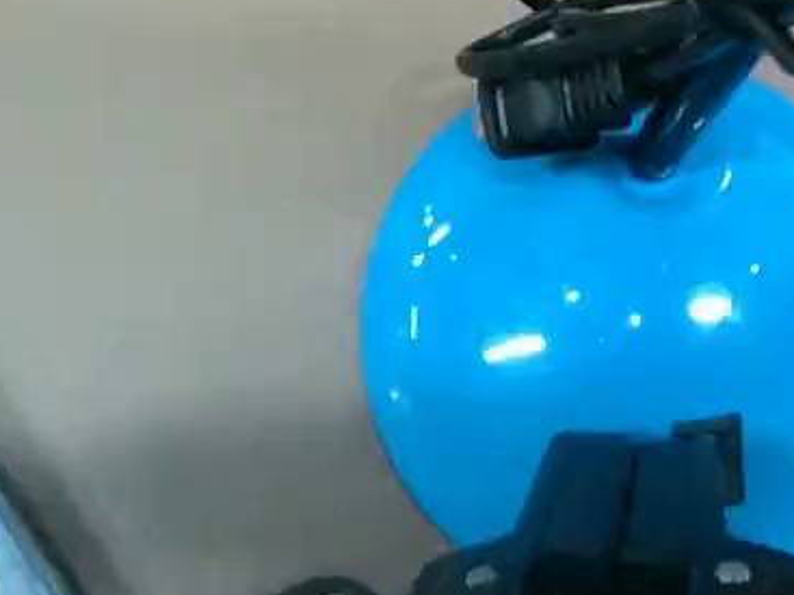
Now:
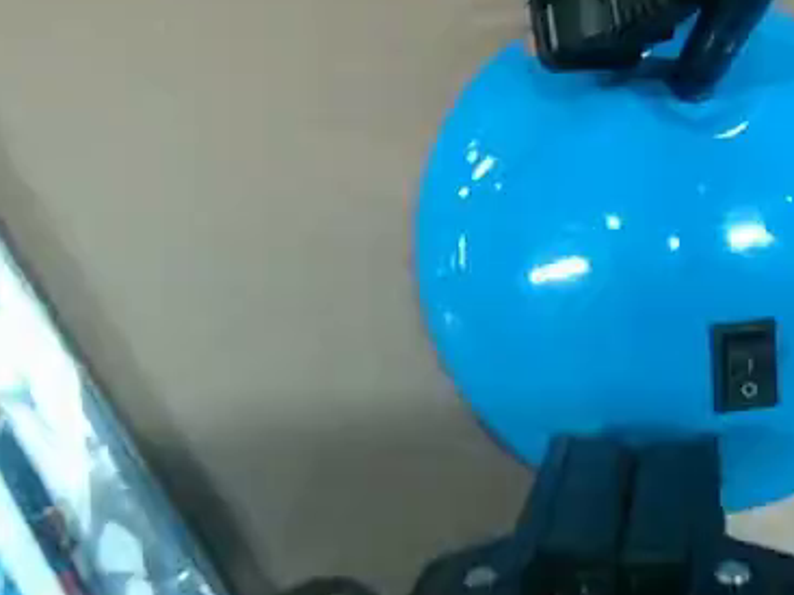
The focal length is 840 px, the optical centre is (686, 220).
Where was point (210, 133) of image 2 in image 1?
[139, 215]
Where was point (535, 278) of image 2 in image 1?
[488, 356]
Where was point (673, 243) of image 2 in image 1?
[634, 320]
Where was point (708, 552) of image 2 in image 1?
on the gripper
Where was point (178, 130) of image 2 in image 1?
[103, 213]
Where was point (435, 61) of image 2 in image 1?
[382, 132]
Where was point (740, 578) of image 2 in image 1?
on the gripper
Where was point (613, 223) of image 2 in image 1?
[570, 300]
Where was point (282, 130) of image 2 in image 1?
[217, 211]
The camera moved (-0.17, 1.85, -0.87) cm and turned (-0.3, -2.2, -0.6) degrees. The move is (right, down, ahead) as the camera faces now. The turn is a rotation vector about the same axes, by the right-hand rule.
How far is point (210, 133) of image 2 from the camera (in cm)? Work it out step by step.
In image 1: (139, 215)
Lens distortion: small
With the camera's turn undone = (139, 215) rotated by (0.3, 2.2, 0.6) degrees = (184, 205)
Disparity in y = 205 - 133 = 72 px
Pixels from centre = 205 - 220 = -15 px
Depth = (focal length * move down - pixels from centre * move ahead) / disparity = (840 * 1.85 - (-15) * (-0.87)) / 72 = (1554 - 13.05) / 72 = 1540.95 / 72 = 21.4 cm
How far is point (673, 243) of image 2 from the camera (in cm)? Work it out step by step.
In image 1: (634, 320)
Lens distortion: small
With the camera's turn undone = (634, 320) rotated by (0.3, 2.2, 0.6) degrees = (665, 315)
Disparity in y = 315 - 243 = 72 px
Pixels from centre = 315 - 220 = 95 px
Depth = (focal length * move down - pixels from centre * move ahead) / disparity = (840 * 1.85 - 95 * (-0.87)) / 72 = (1554 - (-82.65)) / 72 = 1636.65 / 72 = 22.7 cm
